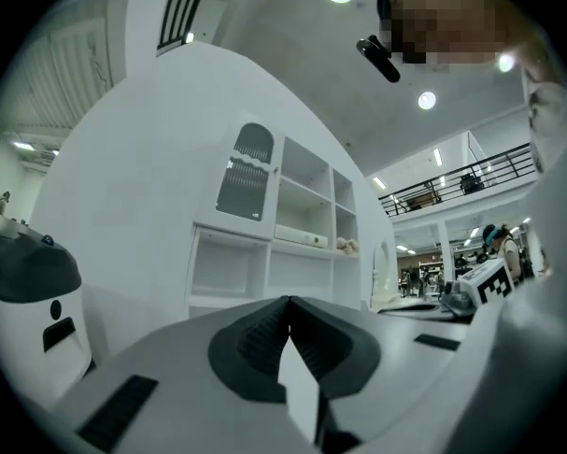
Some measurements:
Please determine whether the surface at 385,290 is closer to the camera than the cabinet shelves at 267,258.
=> no
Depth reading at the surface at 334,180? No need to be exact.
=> 107 centimeters
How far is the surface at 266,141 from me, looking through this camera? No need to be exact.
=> 66 centimeters
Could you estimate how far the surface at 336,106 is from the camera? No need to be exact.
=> 344 centimeters
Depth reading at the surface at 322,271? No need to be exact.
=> 99 centimeters
